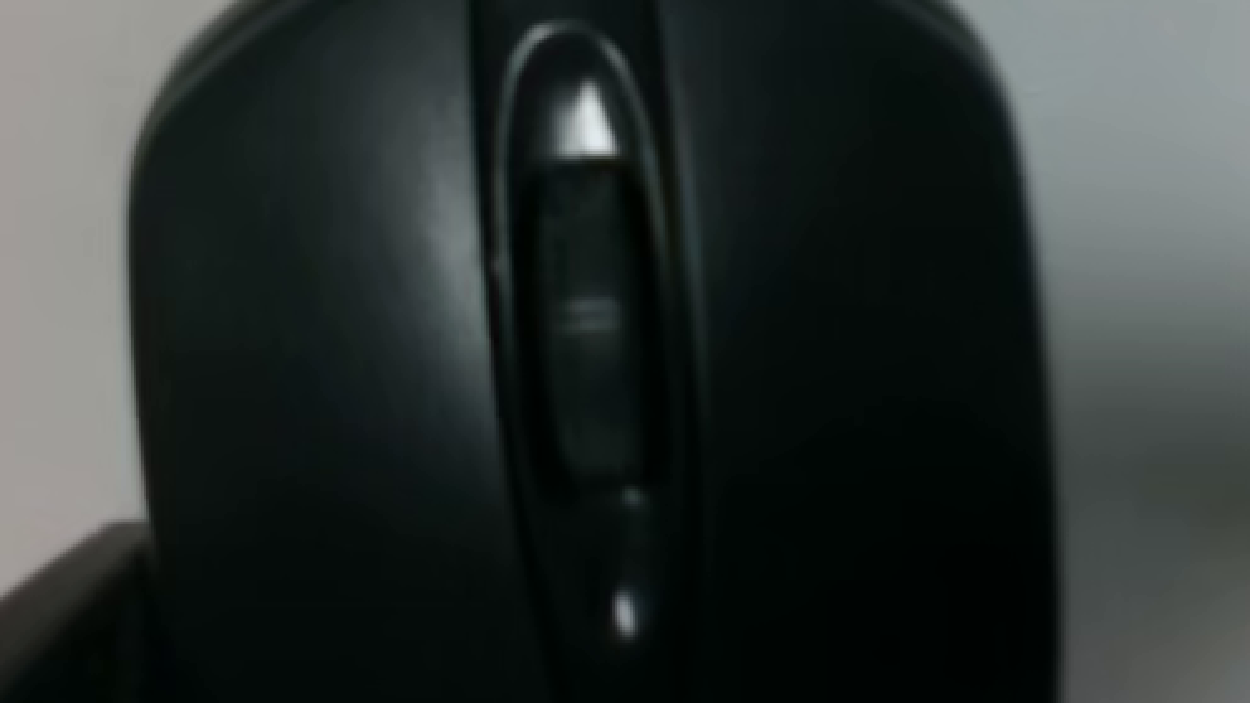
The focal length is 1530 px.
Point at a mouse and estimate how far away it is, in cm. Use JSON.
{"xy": [585, 331], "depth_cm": 9.1}
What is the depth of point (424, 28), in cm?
9.0
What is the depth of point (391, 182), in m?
0.090
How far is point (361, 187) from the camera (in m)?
0.091
